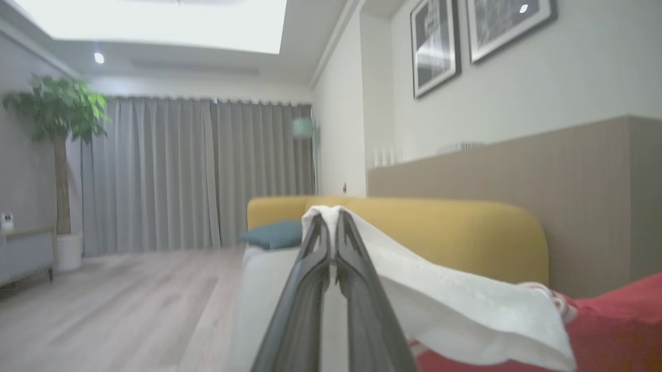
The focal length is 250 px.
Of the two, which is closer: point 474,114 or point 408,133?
point 474,114

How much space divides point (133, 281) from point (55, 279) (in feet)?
2.76

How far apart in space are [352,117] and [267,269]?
1590mm

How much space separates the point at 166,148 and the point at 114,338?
9.044ft

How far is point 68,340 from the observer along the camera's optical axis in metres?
1.22

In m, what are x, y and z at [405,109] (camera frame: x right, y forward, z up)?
(0.577, 1.941, 0.681)

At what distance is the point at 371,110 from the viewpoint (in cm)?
203.5

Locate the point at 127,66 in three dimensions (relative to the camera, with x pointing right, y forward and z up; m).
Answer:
(-2.597, 3.100, 1.669)

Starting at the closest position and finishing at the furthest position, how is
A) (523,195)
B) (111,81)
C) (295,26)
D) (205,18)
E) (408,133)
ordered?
(523,195) < (408,133) < (205,18) < (295,26) < (111,81)

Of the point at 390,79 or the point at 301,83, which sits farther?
the point at 301,83

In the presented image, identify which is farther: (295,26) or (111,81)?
(111,81)

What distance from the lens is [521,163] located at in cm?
82.2

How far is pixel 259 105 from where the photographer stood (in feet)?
12.21

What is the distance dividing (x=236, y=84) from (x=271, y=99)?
1.752 feet

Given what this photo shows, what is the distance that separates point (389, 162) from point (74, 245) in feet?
10.59

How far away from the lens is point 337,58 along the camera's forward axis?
2.61m

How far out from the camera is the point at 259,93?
369.6cm

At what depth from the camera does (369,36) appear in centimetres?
204.0

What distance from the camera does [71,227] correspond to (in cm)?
264.8

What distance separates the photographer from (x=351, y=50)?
222.6 centimetres

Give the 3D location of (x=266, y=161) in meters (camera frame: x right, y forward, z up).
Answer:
(-0.954, 3.741, 0.525)

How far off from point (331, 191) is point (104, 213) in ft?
9.68

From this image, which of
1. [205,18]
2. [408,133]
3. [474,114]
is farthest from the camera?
[205,18]
